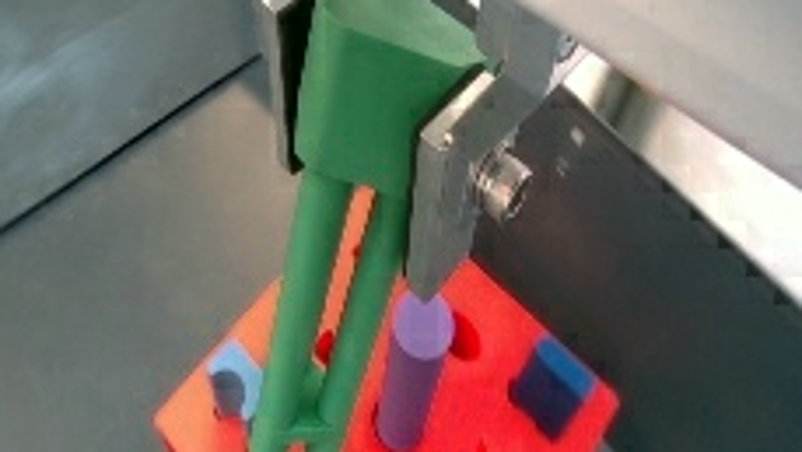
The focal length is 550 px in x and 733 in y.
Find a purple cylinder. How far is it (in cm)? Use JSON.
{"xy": [422, 331], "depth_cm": 28.4}
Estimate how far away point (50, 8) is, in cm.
48.4
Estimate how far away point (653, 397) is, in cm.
38.7
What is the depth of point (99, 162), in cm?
51.2
